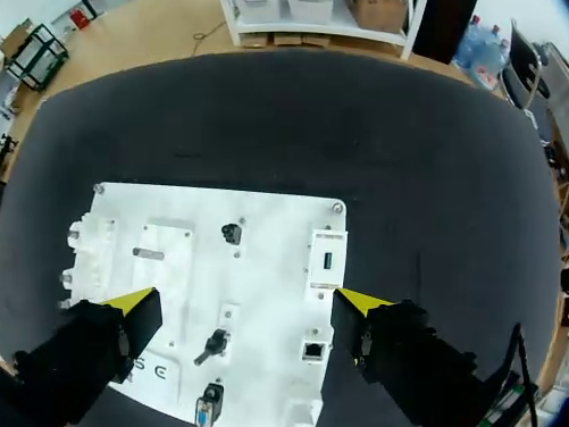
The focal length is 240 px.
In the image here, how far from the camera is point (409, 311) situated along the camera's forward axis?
0.239 ft

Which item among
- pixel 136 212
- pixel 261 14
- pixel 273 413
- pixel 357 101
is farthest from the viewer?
pixel 261 14

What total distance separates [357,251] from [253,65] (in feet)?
0.879

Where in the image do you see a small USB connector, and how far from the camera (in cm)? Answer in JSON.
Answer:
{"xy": [231, 233], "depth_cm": 19.6}

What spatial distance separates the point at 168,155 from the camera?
25.0cm

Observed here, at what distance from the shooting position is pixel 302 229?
8.51 inches

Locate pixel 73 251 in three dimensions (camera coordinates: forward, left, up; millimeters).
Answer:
(224, 276, -53)

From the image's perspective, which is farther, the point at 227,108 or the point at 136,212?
the point at 227,108

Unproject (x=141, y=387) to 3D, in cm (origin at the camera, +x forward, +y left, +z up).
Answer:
(17.4, 14.7, -19.3)

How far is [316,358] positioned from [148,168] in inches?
10.48

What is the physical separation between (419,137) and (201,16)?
2020mm

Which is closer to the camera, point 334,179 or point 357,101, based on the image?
point 334,179

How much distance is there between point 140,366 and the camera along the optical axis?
0.595 feet

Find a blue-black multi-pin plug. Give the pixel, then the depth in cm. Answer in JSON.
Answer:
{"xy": [208, 404], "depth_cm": 14.0}

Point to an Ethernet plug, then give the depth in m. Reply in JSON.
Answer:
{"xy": [212, 342], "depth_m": 0.158}

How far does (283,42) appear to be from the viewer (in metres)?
1.180

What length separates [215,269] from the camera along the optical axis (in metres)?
0.209

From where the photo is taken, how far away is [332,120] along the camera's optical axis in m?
0.250

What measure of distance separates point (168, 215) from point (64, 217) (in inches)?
7.74

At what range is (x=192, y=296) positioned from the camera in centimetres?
20.3
